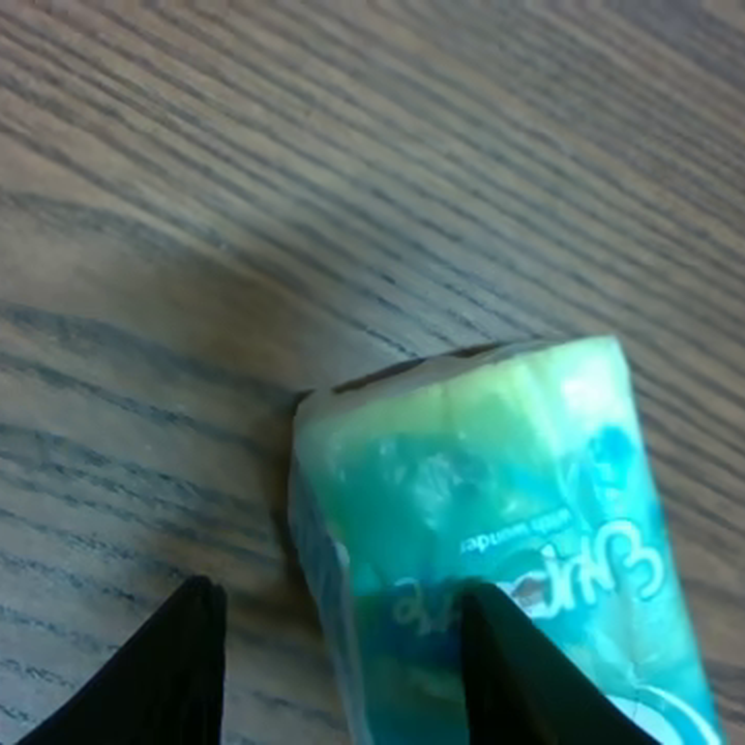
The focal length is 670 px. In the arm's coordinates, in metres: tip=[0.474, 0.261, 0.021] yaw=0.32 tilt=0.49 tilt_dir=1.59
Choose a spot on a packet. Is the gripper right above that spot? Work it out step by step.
Packet: pixel (534, 497)
Going straight down, the gripper lands at: (359, 616)
Error right in the image ~ 0.024 m
Error up in the image ~ 0.017 m
Image right, in the arm's axes = (cos(yaw), sin(yaw)) = (cos(0.32), sin(0.32)) = (0.949, 0.315)
Image up, in the arm's axes = (-sin(yaw), cos(yaw)) = (-0.315, 0.949)
Move = error right * image right + error up * image up = 0.024 * (0.949, 0.315) + 0.017 * (-0.315, 0.949) = (0.017, 0.024) m
Goal = tip + move = (0.474, 0.261) + (0.017, 0.024) = (0.491, 0.285) m
Distance to move = sqrt(0.017**2 + 0.024**2) = 0.029 m
Lined up (within 0.02 m)? 0.029 >= 0.02, so no
